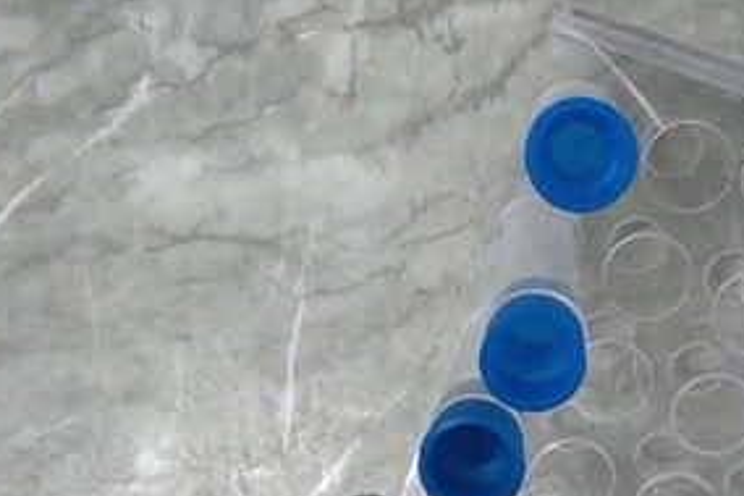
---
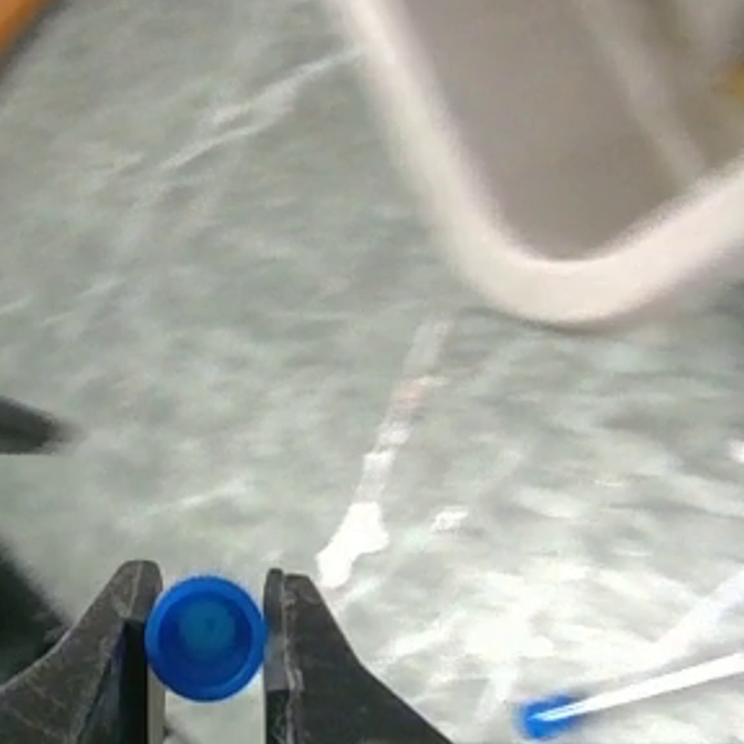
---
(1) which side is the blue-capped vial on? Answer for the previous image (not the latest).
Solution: right
